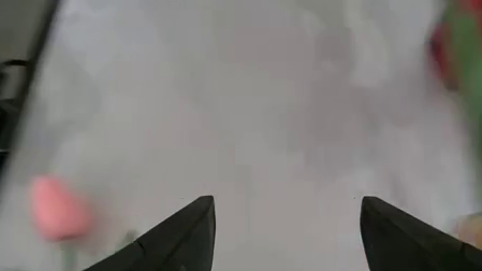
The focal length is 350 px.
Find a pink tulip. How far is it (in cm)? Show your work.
Pixel: (62, 219)
Edge pixels: (56, 178), (65, 239)
Span in the image = sqrt((65 - 56)^2 + (239 - 178)^2) = 62 px
True span ≈ 4.2 cm
Depth = focal length * true span / span in the image = 350 * 4.2 / 62 = 23.7 cm
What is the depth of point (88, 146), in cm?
28.6
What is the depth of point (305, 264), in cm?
21.1
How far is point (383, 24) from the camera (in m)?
0.290
